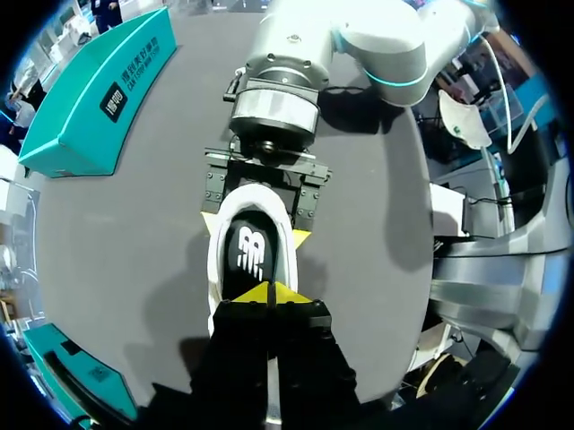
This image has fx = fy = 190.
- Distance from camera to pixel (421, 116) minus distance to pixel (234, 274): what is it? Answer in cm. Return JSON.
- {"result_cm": 118.2}
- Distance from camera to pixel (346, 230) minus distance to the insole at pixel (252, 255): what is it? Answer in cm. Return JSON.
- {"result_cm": 6.3}
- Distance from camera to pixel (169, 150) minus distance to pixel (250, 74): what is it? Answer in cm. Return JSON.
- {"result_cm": 8.0}
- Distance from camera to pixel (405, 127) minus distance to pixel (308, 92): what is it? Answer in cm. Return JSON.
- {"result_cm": 17.7}
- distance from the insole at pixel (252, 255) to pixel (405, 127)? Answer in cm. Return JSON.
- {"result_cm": 41.2}
